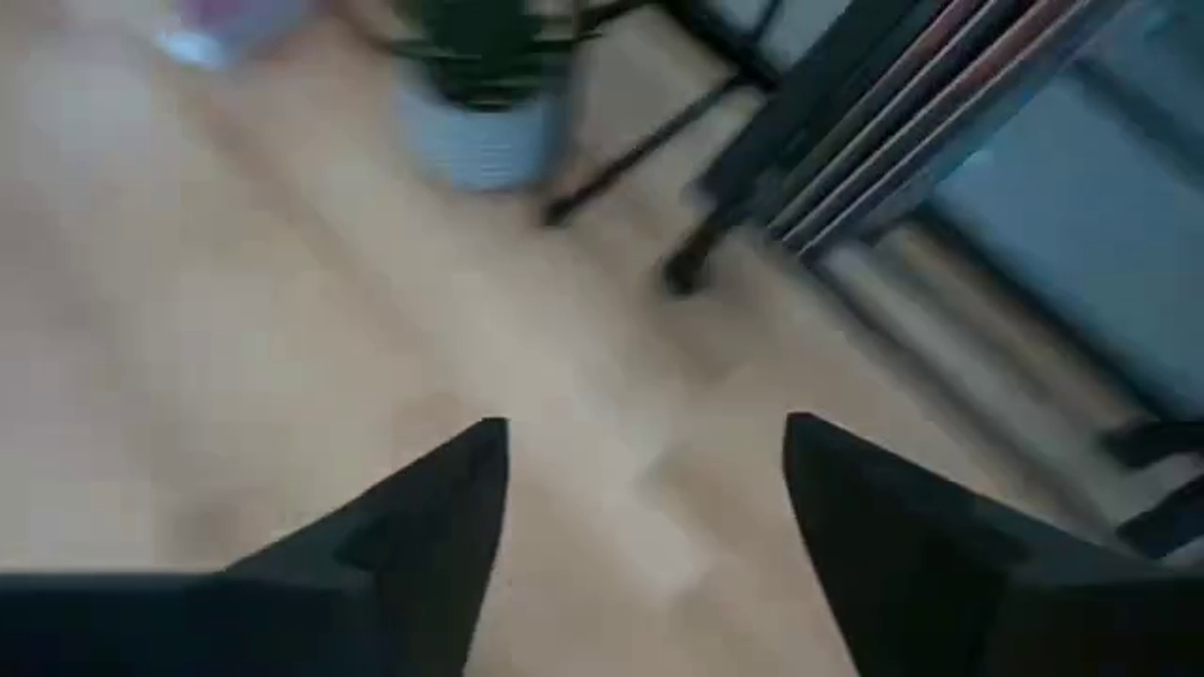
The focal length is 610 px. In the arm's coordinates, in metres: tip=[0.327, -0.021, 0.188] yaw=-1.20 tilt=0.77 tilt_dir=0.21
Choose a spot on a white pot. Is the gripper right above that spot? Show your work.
White pot: at (491, 151)
Going straight down, the gripper lands at: (555, 538)
Error right in the image ≈ -0.045 m
Error up in the image ≈ 0.190 m
Image right, in the arm's axes = (cos(yaw), sin(yaw)) = (cos(-1.20), sin(-1.20)) = (0.362, -0.932)
Image up, in the arm's axes = (-sin(yaw), cos(yaw)) = (0.932, 0.362)
Move = error right × image right + error up × image up = -0.045 × (0.362, -0.932) + 0.190 × (0.932, 0.362) = (0.161, 0.111) m
Target = tip + move = (0.327, -0.021) + (0.161, 0.111) = (0.488, 0.090) m
Distance to move = √(0.161² + 0.111²) = 0.196 m
Lined up (within 0.02 m)? 0.196 ≥ 0.02, so no
